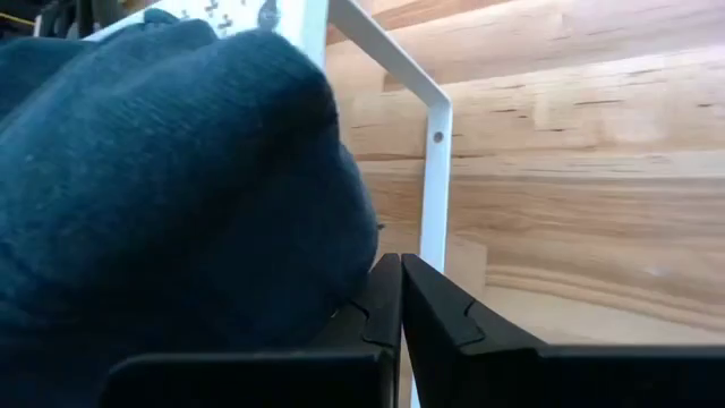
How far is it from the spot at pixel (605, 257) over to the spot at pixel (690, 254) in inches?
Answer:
1.2 inches
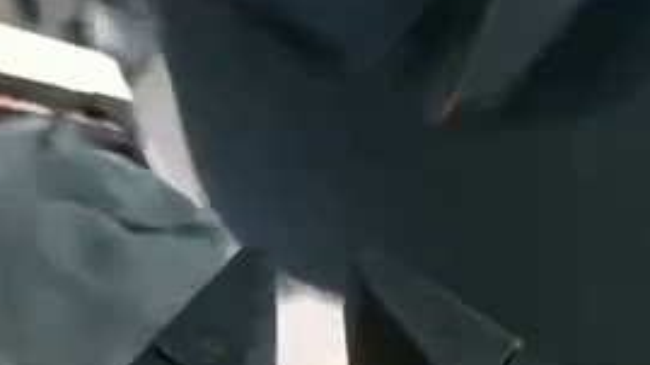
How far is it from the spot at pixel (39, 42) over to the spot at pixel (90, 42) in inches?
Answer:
54.5 inches
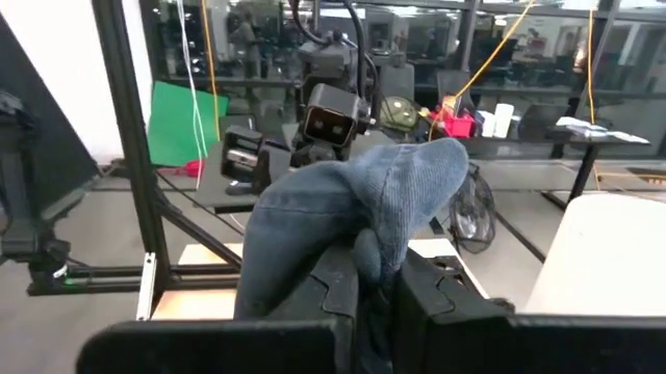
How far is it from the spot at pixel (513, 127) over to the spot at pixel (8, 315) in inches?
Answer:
128.9 inches
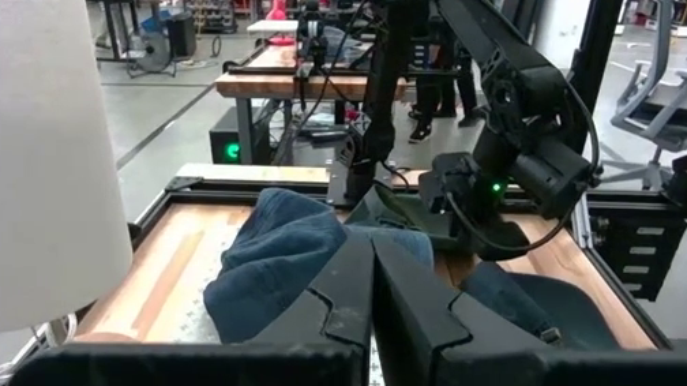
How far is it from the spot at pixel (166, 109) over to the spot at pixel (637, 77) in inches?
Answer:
150.7 inches
